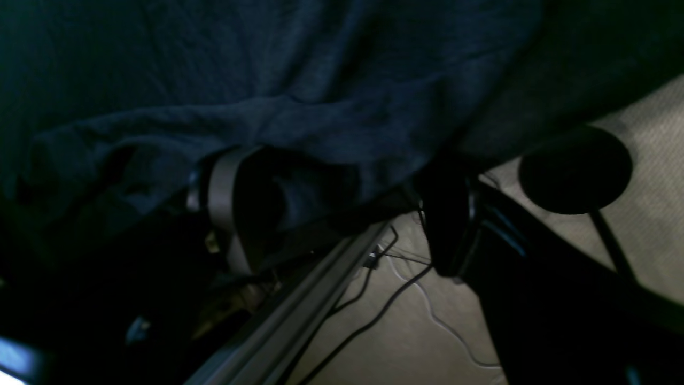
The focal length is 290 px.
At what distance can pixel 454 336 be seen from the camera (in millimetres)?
1030

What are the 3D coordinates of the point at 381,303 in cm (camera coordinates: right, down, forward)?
(14.6, 41.7, 110.4)

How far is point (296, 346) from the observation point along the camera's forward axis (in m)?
0.362

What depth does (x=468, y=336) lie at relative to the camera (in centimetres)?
101.1

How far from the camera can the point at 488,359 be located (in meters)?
1.012

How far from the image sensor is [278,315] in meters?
0.360

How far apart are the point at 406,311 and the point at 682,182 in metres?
0.815

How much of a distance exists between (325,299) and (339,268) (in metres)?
0.054

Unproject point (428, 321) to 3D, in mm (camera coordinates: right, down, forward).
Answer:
(311, 461, 1053)

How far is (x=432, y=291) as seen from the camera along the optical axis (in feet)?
3.290

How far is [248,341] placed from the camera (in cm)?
32.7

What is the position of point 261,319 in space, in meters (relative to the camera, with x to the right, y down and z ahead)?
(-0.098, 0.153, 0.353)

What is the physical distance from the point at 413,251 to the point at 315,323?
2.052 ft

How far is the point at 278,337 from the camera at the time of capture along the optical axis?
34.7cm

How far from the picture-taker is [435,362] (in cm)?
111.5
